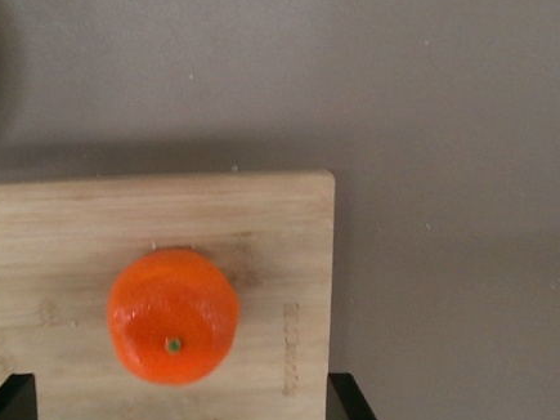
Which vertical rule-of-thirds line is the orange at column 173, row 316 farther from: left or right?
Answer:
right
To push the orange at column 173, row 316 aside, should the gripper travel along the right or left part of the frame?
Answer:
left
